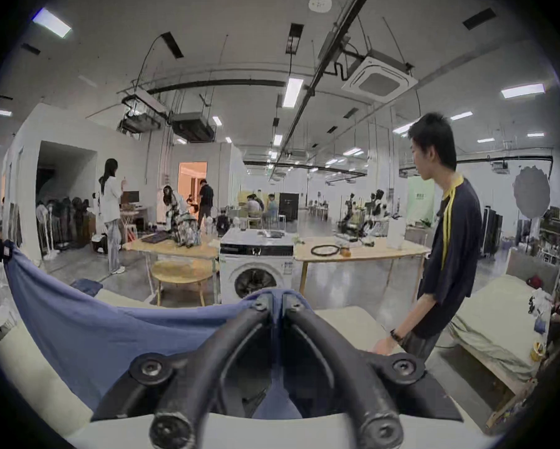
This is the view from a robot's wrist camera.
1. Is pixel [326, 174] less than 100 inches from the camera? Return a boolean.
False
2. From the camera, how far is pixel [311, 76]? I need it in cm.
Roughly 311.6 centimetres from the viewpoint.
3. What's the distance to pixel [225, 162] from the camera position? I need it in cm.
Approximately 584.7 centimetres.
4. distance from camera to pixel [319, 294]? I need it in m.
It's roughly 2.331 metres from the lens.
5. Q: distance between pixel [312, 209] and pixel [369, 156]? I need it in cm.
It comes to 338.6 centimetres.
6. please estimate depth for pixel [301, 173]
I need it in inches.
Looks like 311.3 inches.
